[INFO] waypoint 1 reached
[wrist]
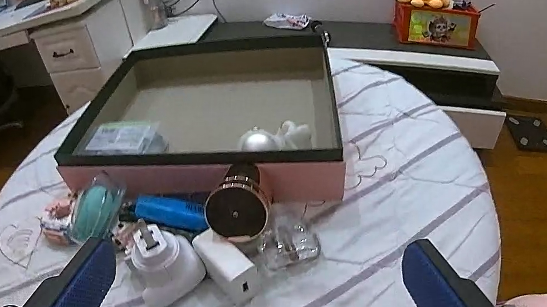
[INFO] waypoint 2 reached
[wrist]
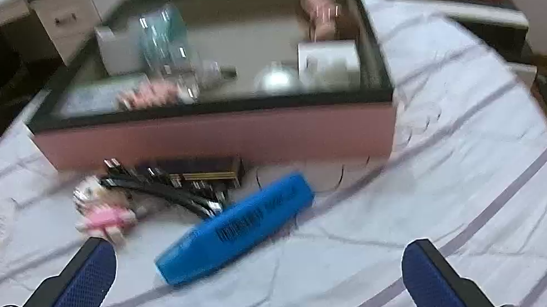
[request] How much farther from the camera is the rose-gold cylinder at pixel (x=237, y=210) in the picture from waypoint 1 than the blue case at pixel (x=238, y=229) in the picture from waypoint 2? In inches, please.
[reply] 1.8 inches
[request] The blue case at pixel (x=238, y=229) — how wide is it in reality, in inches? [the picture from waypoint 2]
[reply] 1.2 inches
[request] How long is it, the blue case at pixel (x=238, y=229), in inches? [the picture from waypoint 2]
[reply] 4.0 inches
